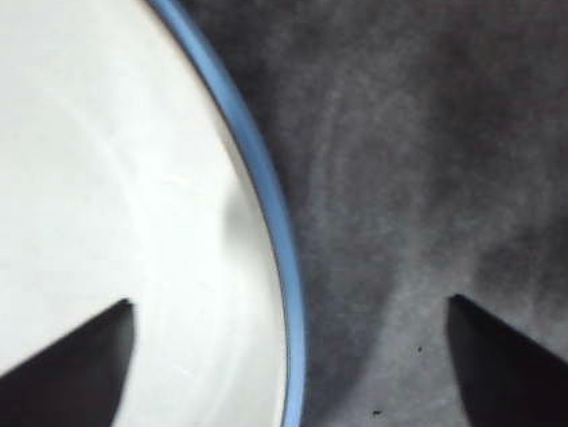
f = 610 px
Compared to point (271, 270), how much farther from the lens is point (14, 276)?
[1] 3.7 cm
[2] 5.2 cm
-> [1]
